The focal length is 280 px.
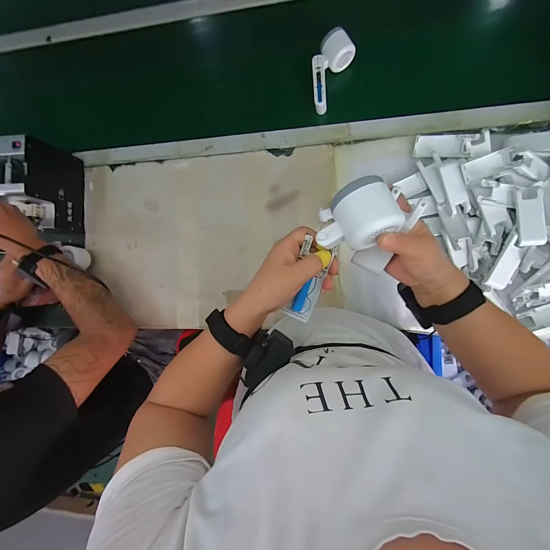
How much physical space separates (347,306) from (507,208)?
336 millimetres

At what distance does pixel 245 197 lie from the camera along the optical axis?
626 millimetres

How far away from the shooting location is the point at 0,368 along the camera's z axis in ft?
3.572

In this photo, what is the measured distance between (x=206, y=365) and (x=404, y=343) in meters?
0.325

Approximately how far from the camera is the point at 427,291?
0.329 metres

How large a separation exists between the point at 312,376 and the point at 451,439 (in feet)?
0.357

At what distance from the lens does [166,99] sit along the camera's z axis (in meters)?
0.778

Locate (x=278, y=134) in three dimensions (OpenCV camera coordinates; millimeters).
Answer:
(8, -310, 608)

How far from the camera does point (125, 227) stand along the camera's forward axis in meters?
0.667

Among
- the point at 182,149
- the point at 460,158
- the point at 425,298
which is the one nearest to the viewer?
the point at 425,298

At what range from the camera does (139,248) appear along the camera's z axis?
66.2 centimetres

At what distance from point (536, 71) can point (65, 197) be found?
3.310ft

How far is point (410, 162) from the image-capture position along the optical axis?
0.558 m

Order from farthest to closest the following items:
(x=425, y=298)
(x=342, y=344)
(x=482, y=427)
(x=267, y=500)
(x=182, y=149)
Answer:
(x=182, y=149) → (x=342, y=344) → (x=425, y=298) → (x=482, y=427) → (x=267, y=500)

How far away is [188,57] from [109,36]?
0.192 metres

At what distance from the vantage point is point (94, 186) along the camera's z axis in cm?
67.8

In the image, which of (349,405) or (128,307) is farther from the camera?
(128,307)

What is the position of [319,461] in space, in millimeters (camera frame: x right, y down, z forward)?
(31, 129, 192)

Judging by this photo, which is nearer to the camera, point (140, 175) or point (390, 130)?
point (390, 130)

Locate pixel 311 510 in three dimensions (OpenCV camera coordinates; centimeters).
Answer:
(2.2, 14.5, 17.0)

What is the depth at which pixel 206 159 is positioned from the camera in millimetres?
634

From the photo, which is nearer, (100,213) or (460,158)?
(460,158)

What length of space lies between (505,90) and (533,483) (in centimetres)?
69.8
